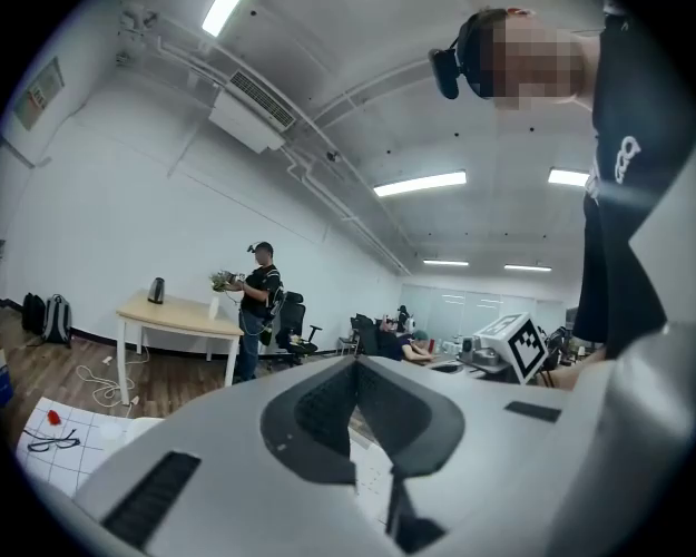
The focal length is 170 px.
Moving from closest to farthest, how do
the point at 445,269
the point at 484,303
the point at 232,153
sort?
the point at 232,153 < the point at 484,303 < the point at 445,269

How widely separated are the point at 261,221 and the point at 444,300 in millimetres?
5377

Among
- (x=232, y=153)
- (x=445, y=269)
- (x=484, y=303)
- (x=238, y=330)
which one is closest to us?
(x=238, y=330)

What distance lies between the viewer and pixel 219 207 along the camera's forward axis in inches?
69.97

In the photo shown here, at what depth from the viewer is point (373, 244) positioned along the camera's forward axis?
398.2 cm

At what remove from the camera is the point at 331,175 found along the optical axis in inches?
113.38

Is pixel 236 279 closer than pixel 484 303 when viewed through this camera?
Yes

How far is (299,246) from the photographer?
283.0 centimetres

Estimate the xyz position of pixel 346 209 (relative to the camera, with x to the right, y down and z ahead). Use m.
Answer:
(-0.021, -1.182, 2.764)

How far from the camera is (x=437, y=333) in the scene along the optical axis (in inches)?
187.82

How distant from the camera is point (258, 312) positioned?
167.2cm

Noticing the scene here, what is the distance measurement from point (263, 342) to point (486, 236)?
18.308ft

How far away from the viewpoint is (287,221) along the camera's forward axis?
2616 mm

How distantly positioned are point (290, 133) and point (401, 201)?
2670 mm

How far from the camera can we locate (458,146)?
180.4cm

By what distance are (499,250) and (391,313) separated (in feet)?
13.21

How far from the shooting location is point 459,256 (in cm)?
497.2

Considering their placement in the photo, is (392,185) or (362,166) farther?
(362,166)

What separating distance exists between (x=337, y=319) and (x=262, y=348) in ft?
5.91

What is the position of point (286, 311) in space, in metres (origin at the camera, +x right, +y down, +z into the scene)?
(-0.966, 0.521, 2.549)

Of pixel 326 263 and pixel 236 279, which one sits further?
pixel 326 263

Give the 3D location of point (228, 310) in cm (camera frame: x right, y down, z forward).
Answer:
(-162.8, 44.0, 201.0)

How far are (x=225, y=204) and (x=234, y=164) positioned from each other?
60.4cm
